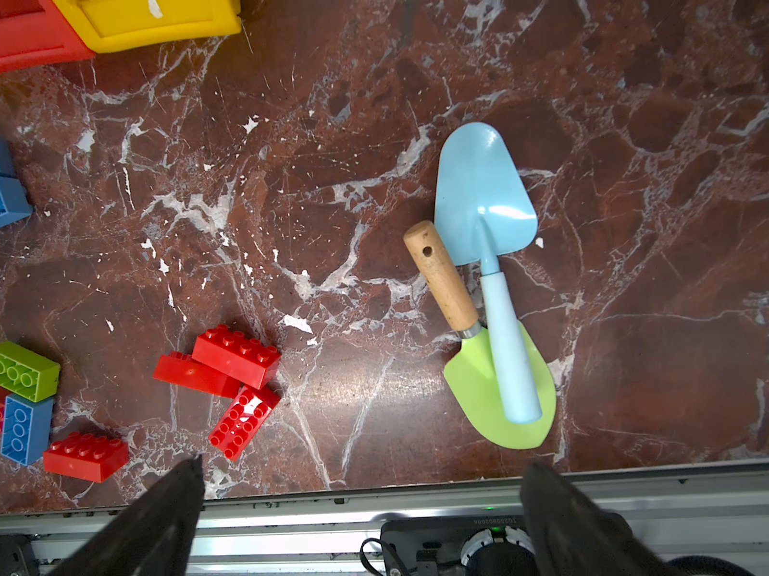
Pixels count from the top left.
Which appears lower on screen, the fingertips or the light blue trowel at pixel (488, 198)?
the fingertips
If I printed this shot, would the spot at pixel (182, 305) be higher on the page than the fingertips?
yes
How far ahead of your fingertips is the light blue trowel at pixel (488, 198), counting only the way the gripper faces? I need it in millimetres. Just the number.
175
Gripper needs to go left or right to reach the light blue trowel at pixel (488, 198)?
right
